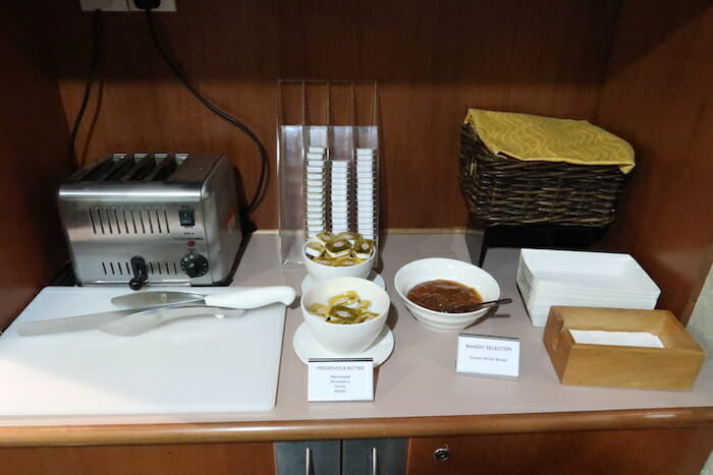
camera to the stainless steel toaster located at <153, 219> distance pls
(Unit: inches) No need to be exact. ~42 in
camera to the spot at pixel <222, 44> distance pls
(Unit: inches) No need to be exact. ~46 in
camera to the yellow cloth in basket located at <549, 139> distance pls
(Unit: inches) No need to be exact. ~44 in
